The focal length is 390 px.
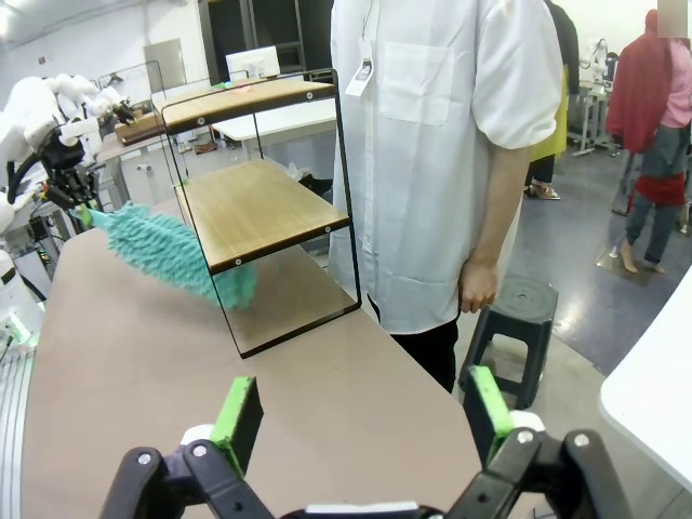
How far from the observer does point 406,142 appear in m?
0.621

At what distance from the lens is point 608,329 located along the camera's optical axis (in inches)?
60.38

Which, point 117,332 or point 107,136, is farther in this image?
point 107,136

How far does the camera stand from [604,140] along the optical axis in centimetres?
364.4

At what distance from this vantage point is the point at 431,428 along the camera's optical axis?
423 millimetres

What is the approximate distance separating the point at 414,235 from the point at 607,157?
4105 mm

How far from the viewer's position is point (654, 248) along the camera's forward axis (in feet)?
5.664

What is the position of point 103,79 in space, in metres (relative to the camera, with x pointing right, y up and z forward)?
(-3.799, 2.969, 4.729)

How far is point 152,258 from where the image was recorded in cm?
57.0

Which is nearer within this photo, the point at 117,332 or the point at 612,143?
the point at 117,332

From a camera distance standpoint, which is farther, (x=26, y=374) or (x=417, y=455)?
(x=26, y=374)

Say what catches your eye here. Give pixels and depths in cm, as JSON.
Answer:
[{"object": "person", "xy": [431, 162], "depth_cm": 61.4}]

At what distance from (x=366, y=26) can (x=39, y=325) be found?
111.2 cm

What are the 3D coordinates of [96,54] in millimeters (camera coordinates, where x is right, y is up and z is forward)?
(-3927, 3380, 4551)

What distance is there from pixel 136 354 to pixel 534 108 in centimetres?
73.7

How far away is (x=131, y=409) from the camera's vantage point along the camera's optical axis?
475 mm

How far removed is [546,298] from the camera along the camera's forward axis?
1.235 metres

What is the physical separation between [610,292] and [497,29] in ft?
5.888
